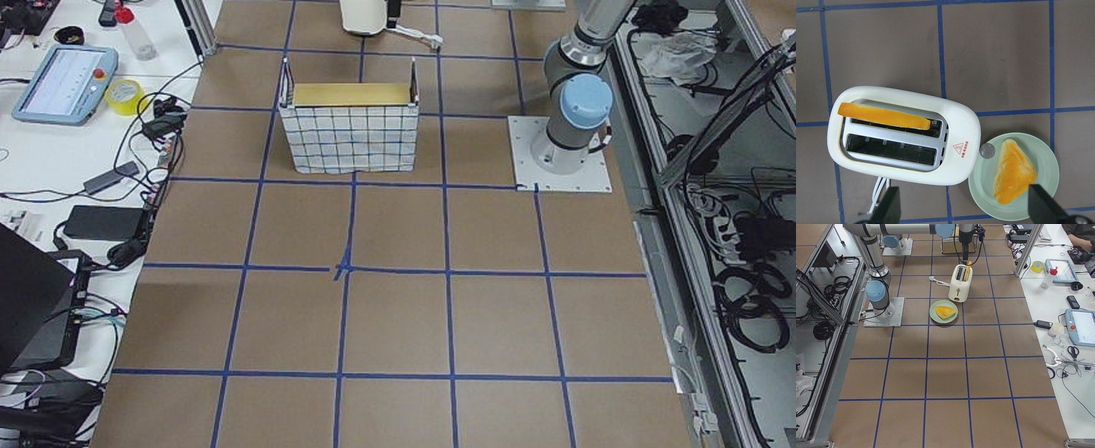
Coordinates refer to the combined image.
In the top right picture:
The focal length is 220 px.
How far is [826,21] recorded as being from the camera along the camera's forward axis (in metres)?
0.449

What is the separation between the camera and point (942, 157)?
0.319 metres

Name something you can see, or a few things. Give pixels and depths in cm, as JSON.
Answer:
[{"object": "toaster", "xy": [959, 121], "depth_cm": 31.3}, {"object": "button", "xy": [986, 151], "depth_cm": 33.5}]

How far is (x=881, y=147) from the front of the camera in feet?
1.165

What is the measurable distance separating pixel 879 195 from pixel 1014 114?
1.152 ft

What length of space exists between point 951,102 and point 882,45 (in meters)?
0.235

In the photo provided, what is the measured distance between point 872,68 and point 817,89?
0.415 ft

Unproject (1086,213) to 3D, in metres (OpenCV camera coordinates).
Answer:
(0.330, 0.240, 0.507)

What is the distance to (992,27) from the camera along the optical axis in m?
0.459

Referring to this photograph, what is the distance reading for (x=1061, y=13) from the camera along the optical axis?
18.08 inches

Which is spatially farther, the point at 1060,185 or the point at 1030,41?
the point at 1060,185

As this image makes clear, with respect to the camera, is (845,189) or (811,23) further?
(845,189)

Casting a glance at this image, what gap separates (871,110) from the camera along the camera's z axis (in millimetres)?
232

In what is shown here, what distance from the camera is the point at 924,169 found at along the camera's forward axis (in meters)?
0.318

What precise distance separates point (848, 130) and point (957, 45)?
27.8cm

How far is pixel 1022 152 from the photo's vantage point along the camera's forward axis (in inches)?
18.01

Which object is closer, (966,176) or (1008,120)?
(966,176)

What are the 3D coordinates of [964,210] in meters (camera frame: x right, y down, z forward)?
(0.042, 0.225, 0.498)
